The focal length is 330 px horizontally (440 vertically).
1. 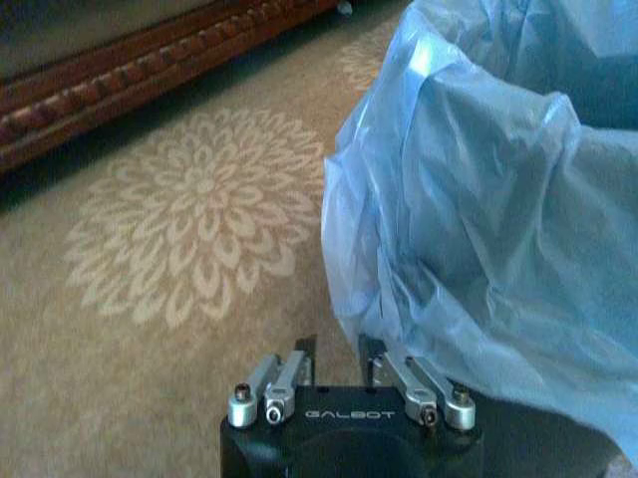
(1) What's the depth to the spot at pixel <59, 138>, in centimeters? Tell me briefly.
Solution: Roughly 51.4 centimeters.
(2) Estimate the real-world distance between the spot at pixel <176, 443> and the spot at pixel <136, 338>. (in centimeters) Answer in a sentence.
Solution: It comes to 12.8 centimeters.
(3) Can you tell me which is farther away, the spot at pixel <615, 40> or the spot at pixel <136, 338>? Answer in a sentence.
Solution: I'd go with the spot at pixel <136, 338>.
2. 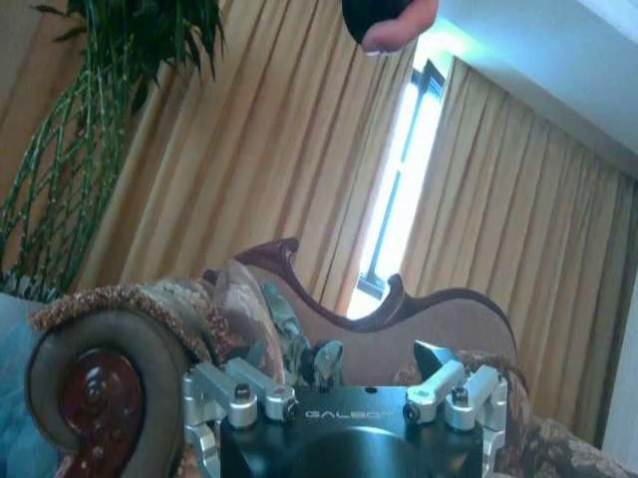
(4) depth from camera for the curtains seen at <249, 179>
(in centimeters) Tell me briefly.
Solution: 206.3 centimeters or so.
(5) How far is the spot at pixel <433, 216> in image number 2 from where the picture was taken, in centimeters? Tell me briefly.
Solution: 237.5 centimeters, roughly.
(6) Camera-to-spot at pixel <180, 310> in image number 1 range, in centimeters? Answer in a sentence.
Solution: I'd say 41.9 centimeters.
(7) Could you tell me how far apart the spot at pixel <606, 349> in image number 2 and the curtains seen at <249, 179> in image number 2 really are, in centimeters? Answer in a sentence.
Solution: It's about 308.4 centimeters.
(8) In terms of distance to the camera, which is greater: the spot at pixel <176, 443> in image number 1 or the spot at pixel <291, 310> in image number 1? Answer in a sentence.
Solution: The spot at pixel <291, 310> in image number 1 is the more distant one.
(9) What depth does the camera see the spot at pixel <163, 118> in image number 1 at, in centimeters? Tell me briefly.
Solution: Roughly 71.4 centimeters.
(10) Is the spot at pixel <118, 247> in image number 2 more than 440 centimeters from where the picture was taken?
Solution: no
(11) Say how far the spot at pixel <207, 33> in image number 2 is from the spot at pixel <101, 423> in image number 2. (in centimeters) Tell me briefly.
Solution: Around 137.3 centimeters, point to point.
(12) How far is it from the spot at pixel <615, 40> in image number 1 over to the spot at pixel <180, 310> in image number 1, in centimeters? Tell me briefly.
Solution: 46.8 centimeters
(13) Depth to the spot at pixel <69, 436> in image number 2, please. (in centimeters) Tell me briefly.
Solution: 60.7 centimeters.
